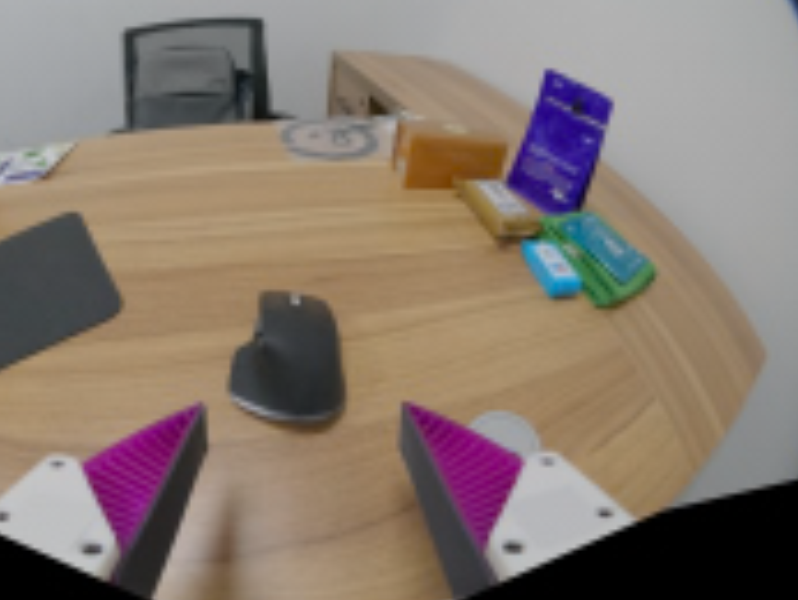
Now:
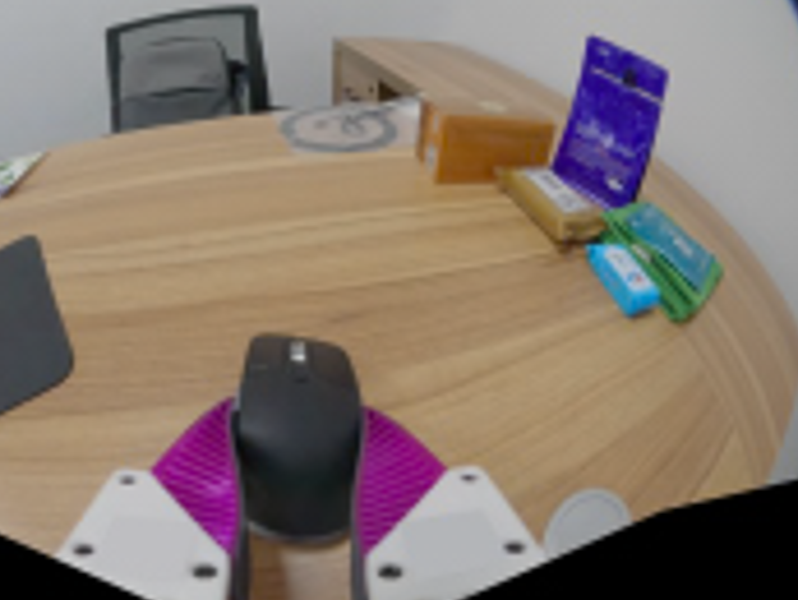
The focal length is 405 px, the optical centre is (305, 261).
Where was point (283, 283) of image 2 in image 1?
[280, 255]
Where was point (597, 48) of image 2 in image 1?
[552, 80]
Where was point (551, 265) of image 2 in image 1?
[489, 255]
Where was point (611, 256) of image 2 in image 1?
[541, 250]
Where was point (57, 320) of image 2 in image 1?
[106, 274]
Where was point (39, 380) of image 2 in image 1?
[94, 316]
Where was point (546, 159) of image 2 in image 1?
[500, 172]
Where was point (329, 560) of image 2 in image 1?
[306, 433]
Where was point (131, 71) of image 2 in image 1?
[146, 72]
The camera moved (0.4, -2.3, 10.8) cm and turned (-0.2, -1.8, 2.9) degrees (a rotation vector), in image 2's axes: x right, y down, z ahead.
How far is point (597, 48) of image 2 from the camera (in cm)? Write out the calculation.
Match in image 1: (552, 80)
Lens distortion: too large to triangulate
Depth by eye ≈ 32.8 cm
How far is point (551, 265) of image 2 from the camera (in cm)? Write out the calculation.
Match in image 1: (489, 255)
Lens distortion: too large to triangulate
Depth by eye ≈ 30.6 cm
